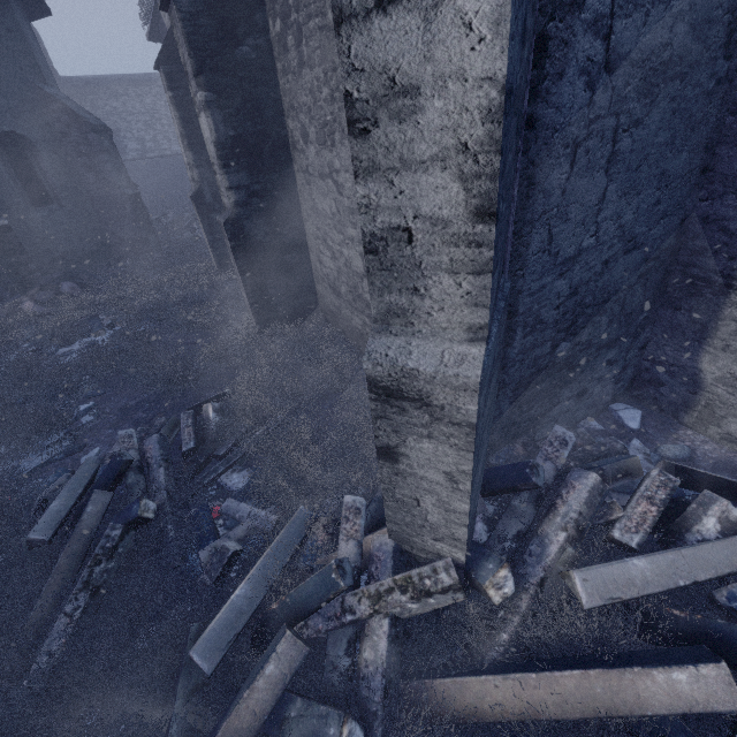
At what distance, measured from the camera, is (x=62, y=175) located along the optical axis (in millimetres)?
10844

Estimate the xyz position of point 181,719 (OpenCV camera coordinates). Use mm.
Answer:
(-1161, 2176, 2287)

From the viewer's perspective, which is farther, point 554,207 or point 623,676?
point 554,207

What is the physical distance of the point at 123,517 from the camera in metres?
3.47

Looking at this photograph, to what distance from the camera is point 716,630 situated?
2217 millimetres

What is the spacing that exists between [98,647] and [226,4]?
22.1ft

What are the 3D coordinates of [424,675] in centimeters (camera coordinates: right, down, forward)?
(37, 202, 243)

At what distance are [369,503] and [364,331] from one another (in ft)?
8.72

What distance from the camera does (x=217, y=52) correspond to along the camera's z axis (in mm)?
4641

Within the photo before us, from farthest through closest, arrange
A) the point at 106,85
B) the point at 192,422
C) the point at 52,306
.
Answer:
the point at 106,85
the point at 52,306
the point at 192,422

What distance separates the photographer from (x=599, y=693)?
2.06 m

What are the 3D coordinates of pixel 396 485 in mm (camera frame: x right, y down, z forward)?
(188, 779, 2455)

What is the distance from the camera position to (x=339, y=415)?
487 centimetres

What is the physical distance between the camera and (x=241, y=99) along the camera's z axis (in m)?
4.98

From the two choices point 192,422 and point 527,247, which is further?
point 192,422

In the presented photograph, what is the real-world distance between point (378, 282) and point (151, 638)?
3.11 m

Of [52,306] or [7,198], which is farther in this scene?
[7,198]

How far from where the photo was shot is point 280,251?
6.16 metres

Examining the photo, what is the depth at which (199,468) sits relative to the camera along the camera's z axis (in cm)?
443

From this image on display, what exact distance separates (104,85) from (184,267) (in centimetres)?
3494

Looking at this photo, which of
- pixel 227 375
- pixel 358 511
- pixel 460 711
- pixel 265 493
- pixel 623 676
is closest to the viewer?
pixel 623 676

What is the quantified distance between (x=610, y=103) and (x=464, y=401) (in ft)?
7.76

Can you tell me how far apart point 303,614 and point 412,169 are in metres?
2.81
